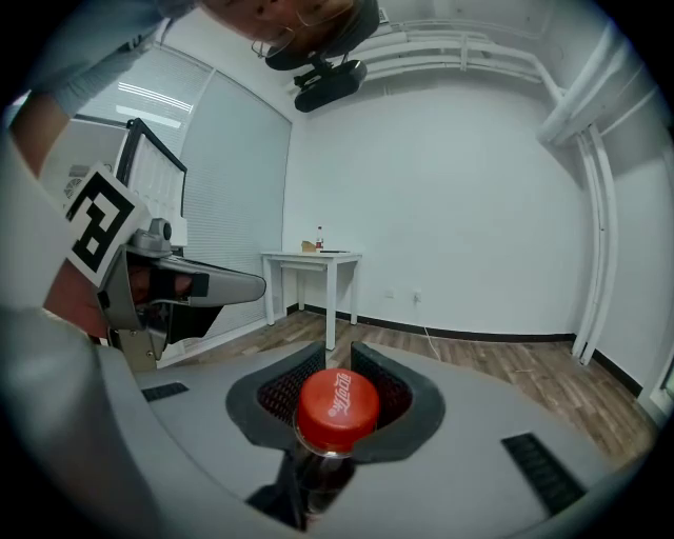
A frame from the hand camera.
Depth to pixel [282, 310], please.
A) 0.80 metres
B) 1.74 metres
B) 1.74 metres
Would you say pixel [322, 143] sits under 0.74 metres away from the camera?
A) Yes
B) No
B) No
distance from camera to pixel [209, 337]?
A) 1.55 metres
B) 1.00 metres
B) 1.00 metres
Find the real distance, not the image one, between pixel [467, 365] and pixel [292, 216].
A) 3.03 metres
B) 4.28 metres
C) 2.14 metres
C) 2.14 metres
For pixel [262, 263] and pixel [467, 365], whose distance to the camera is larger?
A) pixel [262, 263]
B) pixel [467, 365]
A) pixel [262, 263]
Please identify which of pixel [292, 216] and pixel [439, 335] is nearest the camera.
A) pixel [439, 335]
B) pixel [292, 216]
A) pixel [439, 335]
